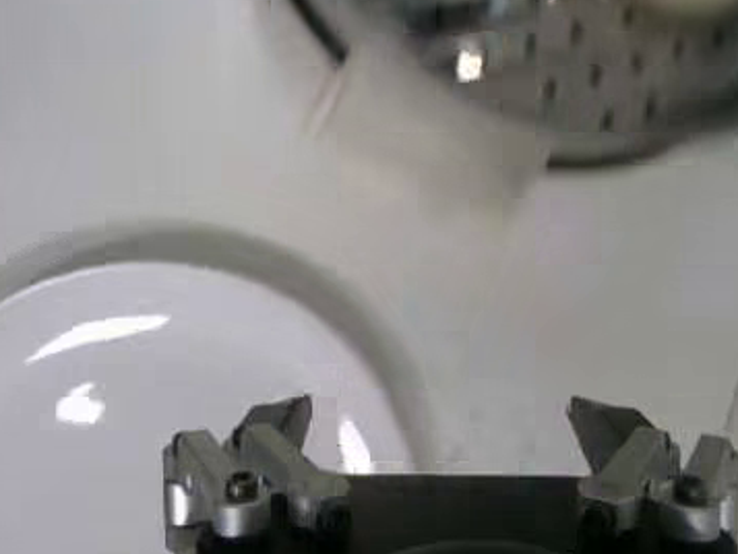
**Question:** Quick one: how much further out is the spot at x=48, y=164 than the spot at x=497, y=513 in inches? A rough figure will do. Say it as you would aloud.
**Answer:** ten inches

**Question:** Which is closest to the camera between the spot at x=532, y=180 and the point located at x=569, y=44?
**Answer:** the point located at x=569, y=44

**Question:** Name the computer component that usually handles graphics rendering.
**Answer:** The GPU

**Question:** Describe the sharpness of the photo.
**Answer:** Blurry and low quality

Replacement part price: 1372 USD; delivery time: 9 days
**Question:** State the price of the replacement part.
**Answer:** The replacement part costs 1372 USD.

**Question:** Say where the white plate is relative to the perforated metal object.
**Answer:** The white plate is below and to the left of the perforated metal object.

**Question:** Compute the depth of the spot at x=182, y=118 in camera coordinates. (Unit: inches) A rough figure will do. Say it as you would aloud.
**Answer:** seventeen inches

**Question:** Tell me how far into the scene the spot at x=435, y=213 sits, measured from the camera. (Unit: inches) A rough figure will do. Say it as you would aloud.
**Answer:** eighteen inches

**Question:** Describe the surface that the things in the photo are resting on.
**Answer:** They are resting on a plain, whitish surface.

